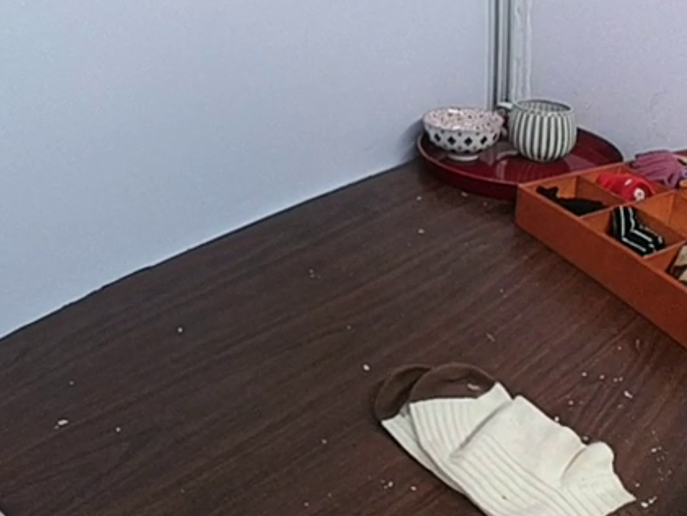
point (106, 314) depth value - 517 millimetres
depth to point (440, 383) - 384 millimetres
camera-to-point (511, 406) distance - 349 millimetres
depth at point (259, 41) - 589 millimetres
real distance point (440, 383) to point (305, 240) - 274 millimetres
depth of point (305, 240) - 608 millimetres
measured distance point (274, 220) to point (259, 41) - 214 millimetres
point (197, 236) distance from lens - 628 millimetres
